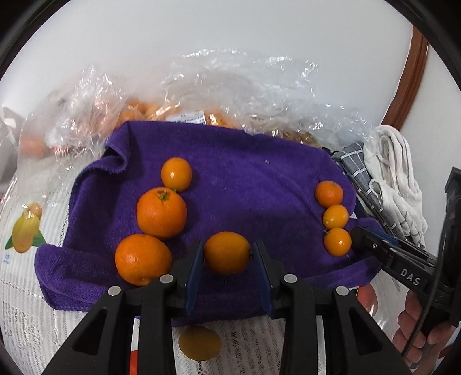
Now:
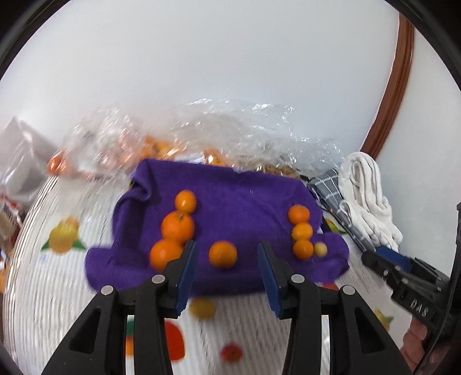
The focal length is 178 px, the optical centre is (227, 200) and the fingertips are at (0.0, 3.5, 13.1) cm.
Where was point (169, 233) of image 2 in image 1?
[147, 218]
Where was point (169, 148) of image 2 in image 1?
[158, 106]
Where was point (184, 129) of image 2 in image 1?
[178, 82]
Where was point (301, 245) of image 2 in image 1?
[336, 235]
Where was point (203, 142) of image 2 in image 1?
[204, 97]
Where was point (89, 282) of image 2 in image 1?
[45, 292]
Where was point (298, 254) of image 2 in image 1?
[331, 248]
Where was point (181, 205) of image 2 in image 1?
[169, 177]
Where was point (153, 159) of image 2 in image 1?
[138, 121]
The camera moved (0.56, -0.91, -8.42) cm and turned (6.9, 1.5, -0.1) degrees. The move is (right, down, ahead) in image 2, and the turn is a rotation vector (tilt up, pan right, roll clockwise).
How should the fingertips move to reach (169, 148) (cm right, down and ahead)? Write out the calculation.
Same point in image 1: (158, 106)
Lens distortion: too large to triangulate
Depth by eye ≈ 30.7 cm
Right of the camera ≈ -10.9 cm
Down from the camera ≈ -9.6 cm
From the fingertips = (right, down, depth) - fingertips = (-10.9, -9.6, 30.7) - (0.0, 3.5, 13.1) = (-10.9, -13.1, 17.6) cm
Between the fingers? no
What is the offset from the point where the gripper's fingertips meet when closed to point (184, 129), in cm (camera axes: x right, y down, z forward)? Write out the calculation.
Same point in image 1: (178, 82)
Lens distortion: too large to triangulate
Depth by eye ≈ 31.3 cm
Right of the camera ≈ -8.3 cm
Down from the camera ≈ -13.6 cm
From the fingertips = (right, down, depth) - fingertips = (-8.3, -13.6, 31.3) - (0.0, 3.5, 13.1) = (-8.3, -17.1, 18.2) cm
Between the fingers? no
